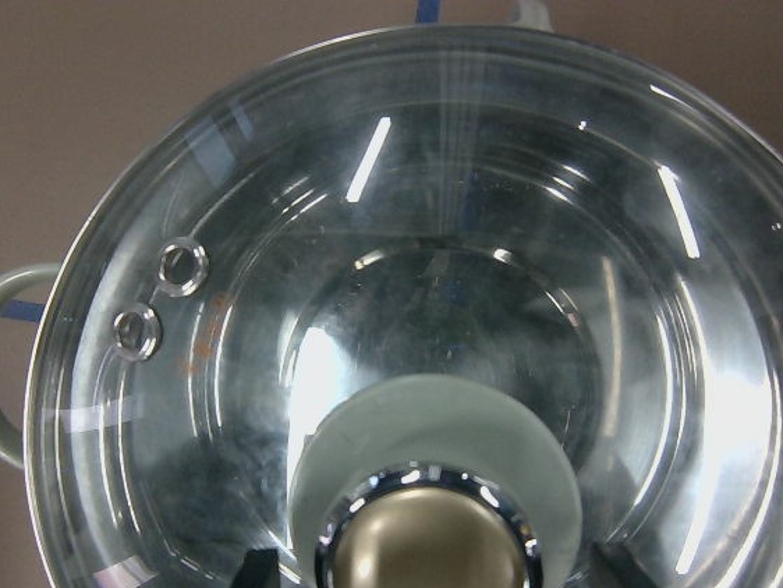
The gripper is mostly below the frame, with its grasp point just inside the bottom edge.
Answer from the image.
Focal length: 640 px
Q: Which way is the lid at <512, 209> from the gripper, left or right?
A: right
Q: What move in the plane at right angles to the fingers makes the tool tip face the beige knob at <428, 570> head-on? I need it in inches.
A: left 0.1 inches, up 0.7 inches
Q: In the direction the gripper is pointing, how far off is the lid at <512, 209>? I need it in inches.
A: approximately 3.5 inches
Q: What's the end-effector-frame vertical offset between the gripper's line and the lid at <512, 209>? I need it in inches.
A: up 3.8 inches
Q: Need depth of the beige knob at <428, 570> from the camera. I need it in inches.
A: approximately 4.8 inches
